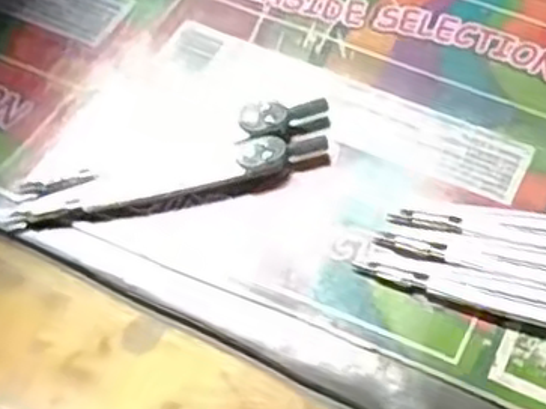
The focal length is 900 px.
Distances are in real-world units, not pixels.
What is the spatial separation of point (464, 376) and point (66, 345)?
12.8 centimetres

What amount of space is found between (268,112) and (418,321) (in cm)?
10.0

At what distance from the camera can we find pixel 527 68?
353 mm

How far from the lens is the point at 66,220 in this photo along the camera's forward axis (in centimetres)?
32.6

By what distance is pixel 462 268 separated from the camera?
0.300 metres

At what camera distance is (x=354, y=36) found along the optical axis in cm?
37.0

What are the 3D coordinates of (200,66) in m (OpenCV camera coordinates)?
(-0.027, -0.055, 0.368)

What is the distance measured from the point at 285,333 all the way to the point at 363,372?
3.0cm

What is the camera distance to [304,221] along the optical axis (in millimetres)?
325

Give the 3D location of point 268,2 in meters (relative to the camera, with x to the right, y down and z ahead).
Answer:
(0.000, -0.086, 0.385)

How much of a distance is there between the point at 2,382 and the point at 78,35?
0.495 ft

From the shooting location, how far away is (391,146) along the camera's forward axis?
13.27 inches

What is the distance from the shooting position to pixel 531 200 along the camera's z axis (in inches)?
12.46

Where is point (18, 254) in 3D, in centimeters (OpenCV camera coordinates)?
(-8.5, 1.7, 32.4)

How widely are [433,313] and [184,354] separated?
8.3cm

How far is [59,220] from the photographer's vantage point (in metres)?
0.325

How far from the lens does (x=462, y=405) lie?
0.893 feet
